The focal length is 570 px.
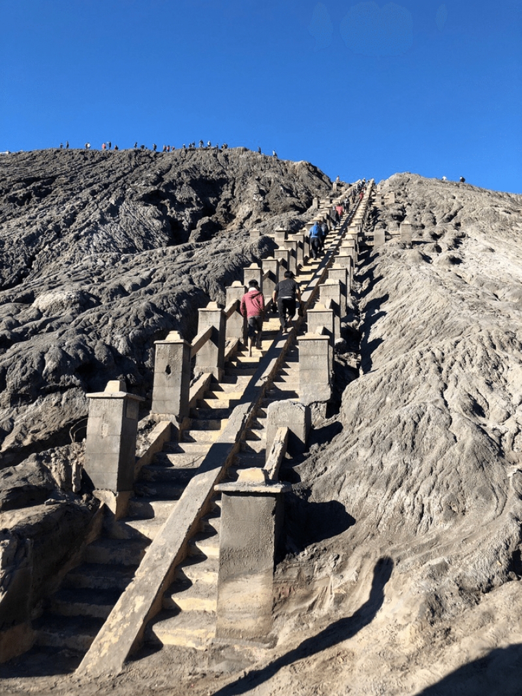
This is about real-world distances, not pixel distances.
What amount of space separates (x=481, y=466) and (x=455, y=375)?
1.93m

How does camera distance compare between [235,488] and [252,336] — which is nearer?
[235,488]

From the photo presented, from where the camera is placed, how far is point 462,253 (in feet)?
63.0

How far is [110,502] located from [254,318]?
6.24 metres

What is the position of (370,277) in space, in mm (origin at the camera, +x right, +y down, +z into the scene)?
(3646, -2348, 18828)

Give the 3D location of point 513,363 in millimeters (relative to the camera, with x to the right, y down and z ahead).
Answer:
(3257, 198, 7332)

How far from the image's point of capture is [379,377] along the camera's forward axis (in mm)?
8047

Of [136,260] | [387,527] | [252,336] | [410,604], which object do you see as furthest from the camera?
[136,260]

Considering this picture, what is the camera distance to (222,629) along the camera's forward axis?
554 cm

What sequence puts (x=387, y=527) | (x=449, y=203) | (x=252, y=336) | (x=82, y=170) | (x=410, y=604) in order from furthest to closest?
(x=82, y=170) → (x=449, y=203) → (x=252, y=336) → (x=387, y=527) → (x=410, y=604)

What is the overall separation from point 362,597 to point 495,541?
127 centimetres

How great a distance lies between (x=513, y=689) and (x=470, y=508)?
5.76ft

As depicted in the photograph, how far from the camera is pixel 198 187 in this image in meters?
46.8

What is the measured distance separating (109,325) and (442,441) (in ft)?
34.1

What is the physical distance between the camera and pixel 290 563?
18.7 ft

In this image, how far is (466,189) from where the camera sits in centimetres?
4272

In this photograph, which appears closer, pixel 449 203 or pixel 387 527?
pixel 387 527

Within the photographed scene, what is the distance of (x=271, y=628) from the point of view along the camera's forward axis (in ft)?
17.7

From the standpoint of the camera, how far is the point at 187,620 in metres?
5.83

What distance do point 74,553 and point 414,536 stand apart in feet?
13.1

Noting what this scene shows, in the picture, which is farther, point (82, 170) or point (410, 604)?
point (82, 170)

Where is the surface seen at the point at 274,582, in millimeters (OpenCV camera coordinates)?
(131, 2295, 5570)

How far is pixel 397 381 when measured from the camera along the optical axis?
7.70 meters
